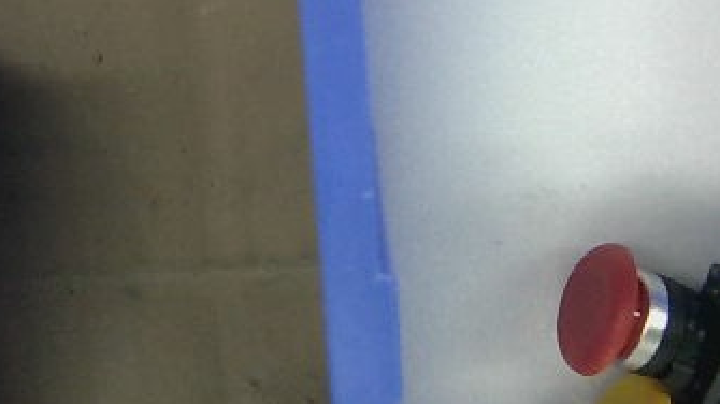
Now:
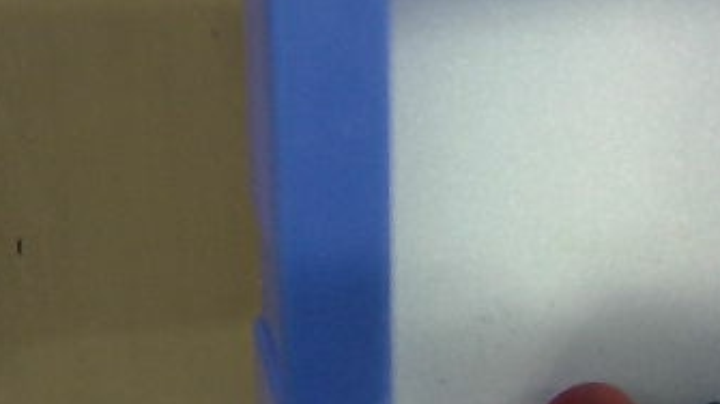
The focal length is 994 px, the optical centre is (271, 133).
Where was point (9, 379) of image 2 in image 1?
out of view
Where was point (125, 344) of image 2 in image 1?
out of view
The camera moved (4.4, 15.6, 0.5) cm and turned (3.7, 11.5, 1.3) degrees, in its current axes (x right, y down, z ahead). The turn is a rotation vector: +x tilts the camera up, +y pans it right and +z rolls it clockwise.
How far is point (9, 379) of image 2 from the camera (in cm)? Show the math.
Same point in image 1: out of view, so can't triangulate
Depth by eye ≈ 35.9 cm
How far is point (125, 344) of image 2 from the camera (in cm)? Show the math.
Same point in image 1: out of view, so can't triangulate
Depth by eye ≈ 36.3 cm
